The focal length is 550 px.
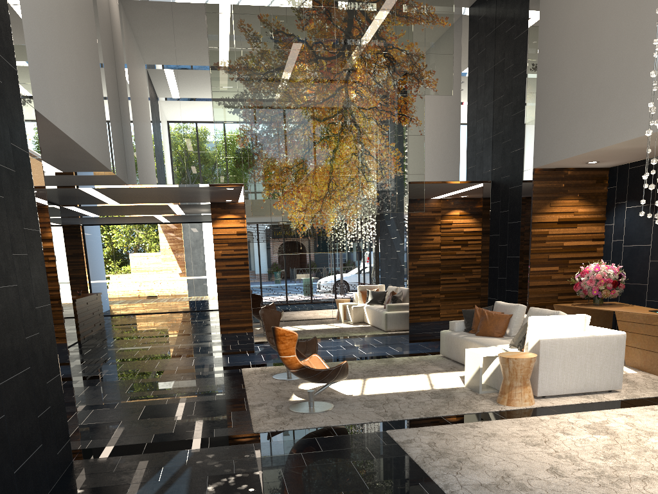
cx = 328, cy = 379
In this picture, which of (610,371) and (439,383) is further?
(439,383)

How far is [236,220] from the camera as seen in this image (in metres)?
11.9

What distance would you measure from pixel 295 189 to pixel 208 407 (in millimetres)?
3907

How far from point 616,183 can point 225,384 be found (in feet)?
22.0

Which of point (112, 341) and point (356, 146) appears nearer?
point (356, 146)

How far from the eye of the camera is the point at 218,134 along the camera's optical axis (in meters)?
7.96

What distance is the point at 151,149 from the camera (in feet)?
28.4

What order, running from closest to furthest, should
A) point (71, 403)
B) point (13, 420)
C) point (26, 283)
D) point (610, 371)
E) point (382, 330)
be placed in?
point (13, 420) → point (26, 283) → point (71, 403) → point (610, 371) → point (382, 330)

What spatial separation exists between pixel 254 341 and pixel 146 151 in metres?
3.44

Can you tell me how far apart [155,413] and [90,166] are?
3388 mm

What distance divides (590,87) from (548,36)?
1405 millimetres

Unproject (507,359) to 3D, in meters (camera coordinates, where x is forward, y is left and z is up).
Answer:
(5.69, -1.84, 0.21)

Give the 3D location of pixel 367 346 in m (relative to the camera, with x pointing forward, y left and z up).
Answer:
(9.94, -0.69, 0.61)

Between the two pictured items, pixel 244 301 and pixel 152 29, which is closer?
pixel 152 29

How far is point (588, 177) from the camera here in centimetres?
866

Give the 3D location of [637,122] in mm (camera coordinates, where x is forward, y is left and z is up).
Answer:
(6345, -3528, 2948)

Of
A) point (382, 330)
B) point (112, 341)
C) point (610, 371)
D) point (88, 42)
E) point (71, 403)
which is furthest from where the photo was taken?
point (112, 341)

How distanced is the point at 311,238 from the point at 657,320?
15.9 ft

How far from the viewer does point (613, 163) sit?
8.30m

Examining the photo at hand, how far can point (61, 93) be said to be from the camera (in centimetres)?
515

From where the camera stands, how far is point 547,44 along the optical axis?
311 inches

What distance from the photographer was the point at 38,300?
4.09 metres

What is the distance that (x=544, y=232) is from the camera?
8.69 m
